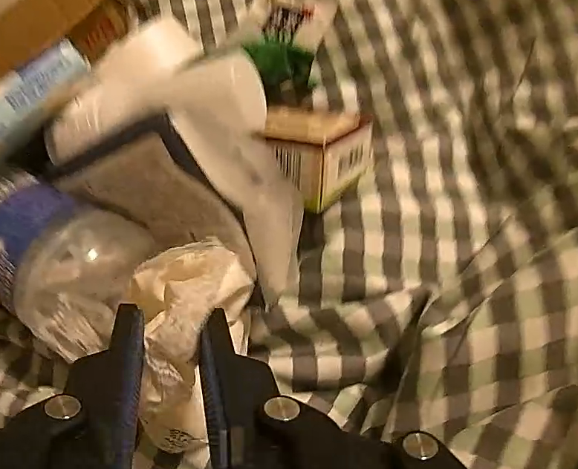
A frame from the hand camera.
Query: Give me the range from the camera to the crumpled white tissue at pixel (178, 306).
Result: 116 mm.
Query: camera to the point at (490, 83) distance pls
Result: 232 mm.
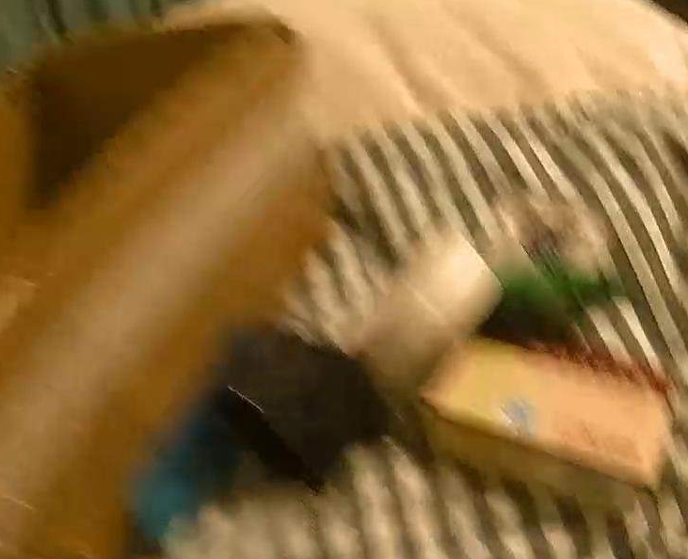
Query: Give me the range from the camera to the point at (173, 394).
Result: 231 mm.
Query: camera to the white cylinder at pixel (434, 301) distance pls
Result: 243 mm.
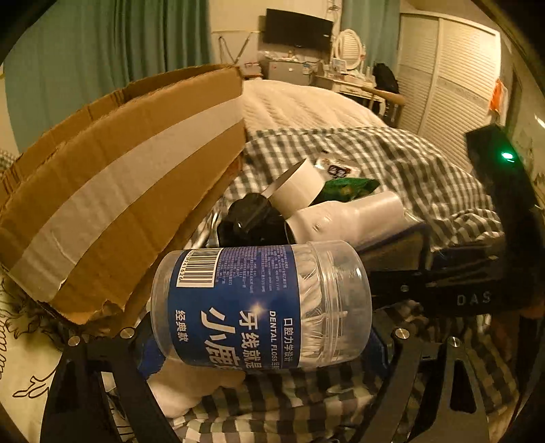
Query: Give me the range from the camera to the taped cardboard box at pixel (119, 191).
Result: 98 mm.
Query: camera to the point at (242, 83) distance pls
Result: 194 mm.
